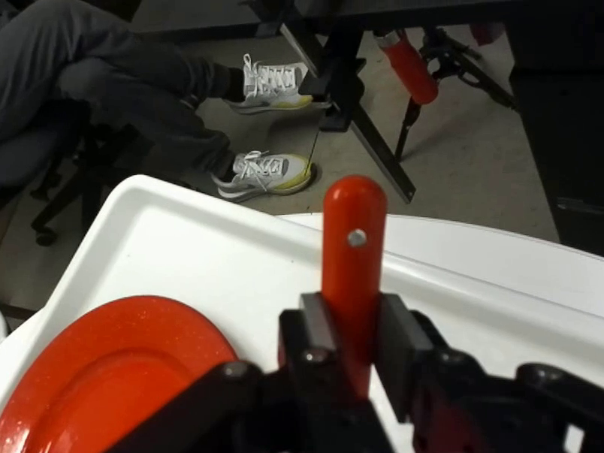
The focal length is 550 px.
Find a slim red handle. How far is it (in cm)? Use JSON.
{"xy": [354, 203], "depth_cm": 14.4}
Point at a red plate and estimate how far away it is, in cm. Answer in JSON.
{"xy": [141, 346], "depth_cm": 39.2}
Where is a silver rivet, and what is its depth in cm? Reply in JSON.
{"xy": [357, 237], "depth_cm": 14.8}
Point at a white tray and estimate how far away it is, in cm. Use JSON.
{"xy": [177, 245], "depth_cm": 43.3}
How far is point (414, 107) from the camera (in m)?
1.221
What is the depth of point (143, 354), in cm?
39.2
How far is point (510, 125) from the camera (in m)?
1.189
